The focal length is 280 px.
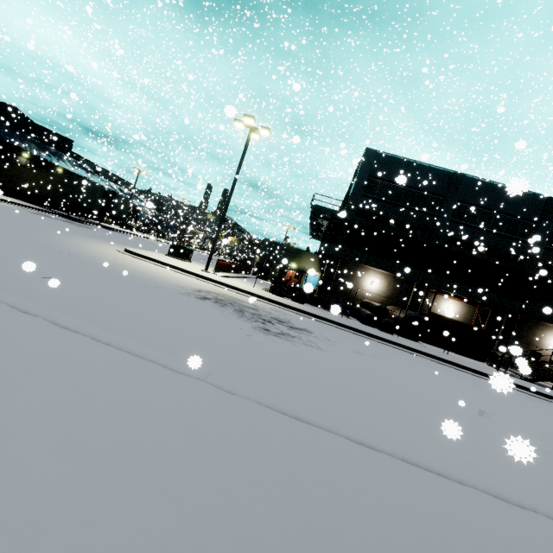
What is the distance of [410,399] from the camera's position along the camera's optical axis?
253 inches

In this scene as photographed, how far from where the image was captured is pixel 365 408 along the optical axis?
16.5ft

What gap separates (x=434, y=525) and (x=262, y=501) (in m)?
1.53

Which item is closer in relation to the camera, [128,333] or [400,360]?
[128,333]

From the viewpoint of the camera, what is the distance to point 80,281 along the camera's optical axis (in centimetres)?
723

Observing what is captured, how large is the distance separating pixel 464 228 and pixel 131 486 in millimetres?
29498

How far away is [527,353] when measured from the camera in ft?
78.7

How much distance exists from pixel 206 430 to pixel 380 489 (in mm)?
1697

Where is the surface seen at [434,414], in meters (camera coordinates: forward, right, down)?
(5.96, 3.40, 2.97)

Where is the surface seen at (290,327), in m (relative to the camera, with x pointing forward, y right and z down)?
(10.45, 0.54, 1.91)

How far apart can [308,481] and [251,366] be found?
2.95 metres

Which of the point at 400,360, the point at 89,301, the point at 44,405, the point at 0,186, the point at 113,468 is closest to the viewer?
the point at 113,468

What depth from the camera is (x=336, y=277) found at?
25.9m

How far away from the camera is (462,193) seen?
24734 mm

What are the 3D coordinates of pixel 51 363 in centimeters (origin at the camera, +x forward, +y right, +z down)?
(279, -227, 88)

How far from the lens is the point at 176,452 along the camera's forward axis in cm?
219

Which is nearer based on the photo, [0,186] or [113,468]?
[113,468]

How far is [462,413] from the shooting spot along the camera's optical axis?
670 centimetres

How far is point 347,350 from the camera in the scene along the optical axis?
9641 millimetres

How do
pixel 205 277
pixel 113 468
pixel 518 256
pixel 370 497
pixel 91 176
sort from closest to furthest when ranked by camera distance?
pixel 113 468
pixel 370 497
pixel 205 277
pixel 518 256
pixel 91 176

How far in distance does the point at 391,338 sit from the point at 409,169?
1744 centimetres

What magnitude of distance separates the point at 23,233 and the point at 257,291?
11.0 m
